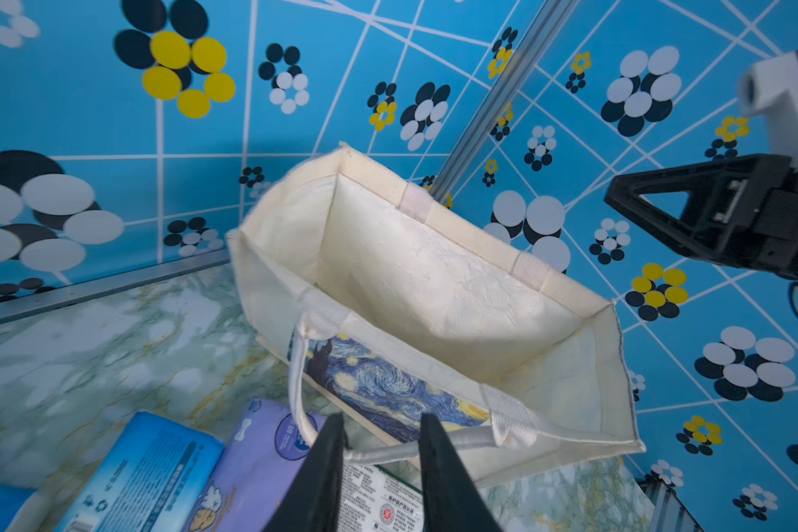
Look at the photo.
How much do the fingers need to go left or right to get in line with the canvas bag at (x=423, y=317)?
Answer:
Just about 6.2 cm right.
Does the TCP fall short of the canvas bag at (x=423, y=317) after 50 cm along its heading?
Answer:
Nope
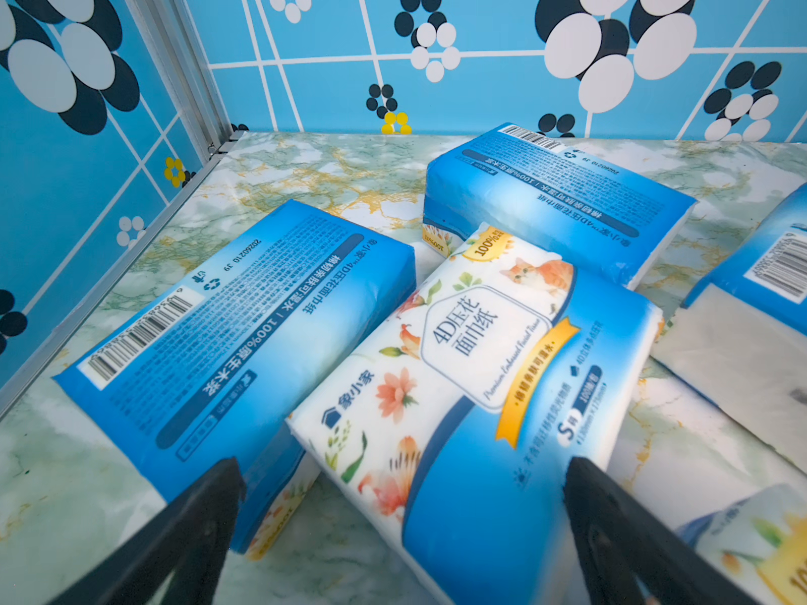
How much do the fingers need to go left or right to get in line with the pale blue pack at (x=195, y=379)?
Answer:
Just about 7.3 cm left.
Does the TCP fall short of the pale blue pack at (x=195, y=379) after 7.7 cm along its heading?
Answer:
Nope
